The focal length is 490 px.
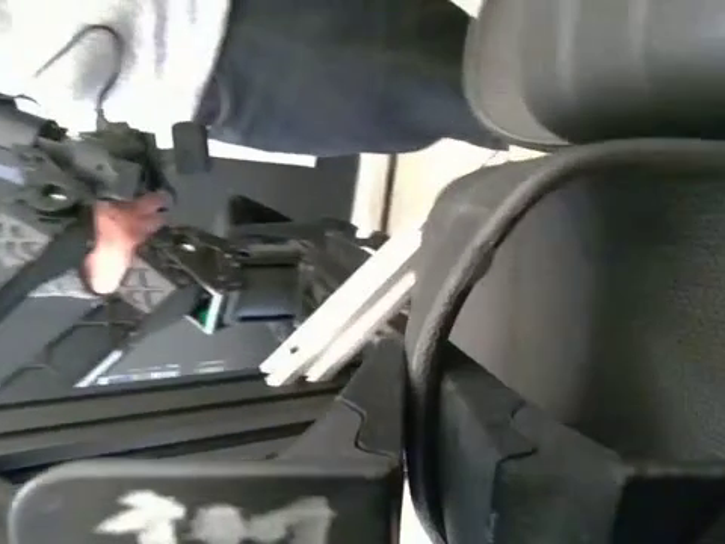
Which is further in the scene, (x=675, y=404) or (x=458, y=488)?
(x=675, y=404)

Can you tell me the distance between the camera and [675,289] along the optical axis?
4.86 inches

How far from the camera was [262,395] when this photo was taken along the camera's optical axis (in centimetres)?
20.7

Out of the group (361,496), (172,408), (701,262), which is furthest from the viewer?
(172,408)

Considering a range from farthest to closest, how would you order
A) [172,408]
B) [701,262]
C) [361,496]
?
[172,408]
[701,262]
[361,496]

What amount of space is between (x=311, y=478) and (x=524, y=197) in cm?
7.7

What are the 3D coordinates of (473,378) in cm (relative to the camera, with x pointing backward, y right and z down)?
(-8.1, 1.9, 1.8)

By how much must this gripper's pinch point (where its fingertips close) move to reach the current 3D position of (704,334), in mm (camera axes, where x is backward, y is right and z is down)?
(-10, 74, -4)

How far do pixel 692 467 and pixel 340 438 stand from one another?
3.9cm

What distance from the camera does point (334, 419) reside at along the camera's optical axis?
6.7 cm

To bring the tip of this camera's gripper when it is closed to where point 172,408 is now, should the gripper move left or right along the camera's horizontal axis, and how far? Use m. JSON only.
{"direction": "left", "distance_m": 0.087}

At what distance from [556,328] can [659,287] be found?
2.9cm

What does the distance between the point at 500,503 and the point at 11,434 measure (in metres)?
0.189

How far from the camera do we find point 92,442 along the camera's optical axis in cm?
17.8

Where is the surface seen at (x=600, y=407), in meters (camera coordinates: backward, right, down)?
(-0.135, 0.066, 0.038)

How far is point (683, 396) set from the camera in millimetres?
123

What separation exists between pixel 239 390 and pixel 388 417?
0.154m

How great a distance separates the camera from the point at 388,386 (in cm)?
7.9

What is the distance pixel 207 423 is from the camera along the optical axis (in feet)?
0.635

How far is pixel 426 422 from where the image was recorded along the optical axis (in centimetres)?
8.7

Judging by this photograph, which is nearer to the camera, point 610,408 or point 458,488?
point 458,488

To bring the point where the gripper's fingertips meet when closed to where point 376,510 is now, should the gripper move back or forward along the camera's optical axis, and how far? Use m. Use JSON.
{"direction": "back", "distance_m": 0.074}

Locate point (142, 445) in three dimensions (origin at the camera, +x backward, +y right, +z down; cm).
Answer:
(-18.1, -8.2, 6.5)

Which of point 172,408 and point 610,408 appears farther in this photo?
point 172,408

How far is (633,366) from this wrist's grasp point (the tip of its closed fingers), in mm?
67

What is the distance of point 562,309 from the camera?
0.464 ft

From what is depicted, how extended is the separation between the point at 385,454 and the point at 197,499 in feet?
0.092
